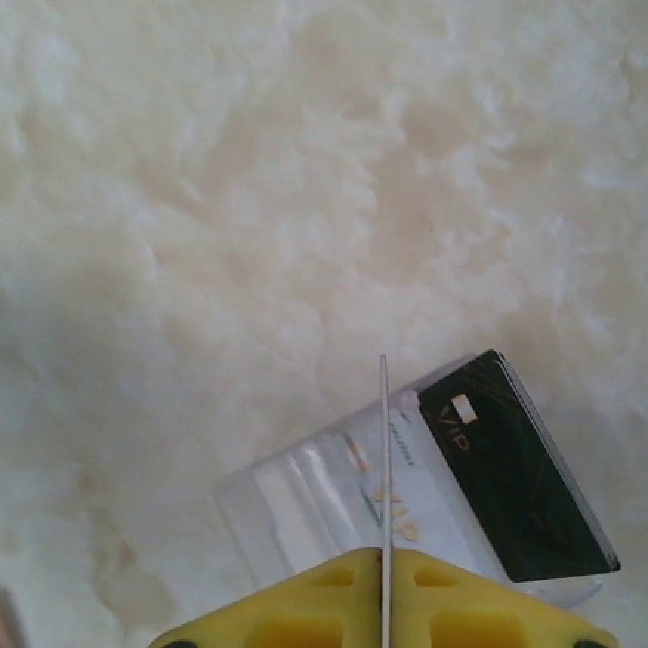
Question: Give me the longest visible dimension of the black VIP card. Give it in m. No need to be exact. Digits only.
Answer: 0.09

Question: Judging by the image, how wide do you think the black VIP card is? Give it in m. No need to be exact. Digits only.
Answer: 0.04

